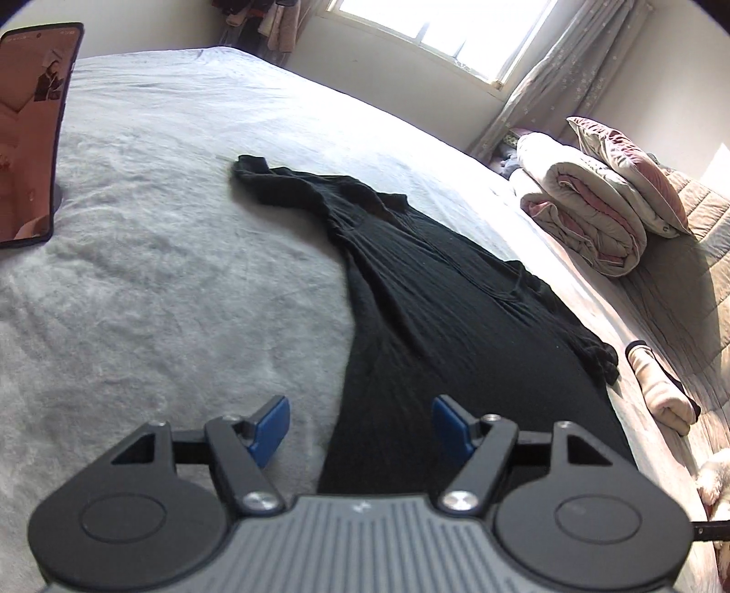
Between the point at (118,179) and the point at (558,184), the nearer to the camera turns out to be the point at (118,179).
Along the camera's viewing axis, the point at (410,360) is 24 centimeters out.
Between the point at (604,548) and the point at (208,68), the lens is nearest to the point at (604,548).
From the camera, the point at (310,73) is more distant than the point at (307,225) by 166 centimeters.
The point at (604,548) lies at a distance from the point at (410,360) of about 20 centimeters.
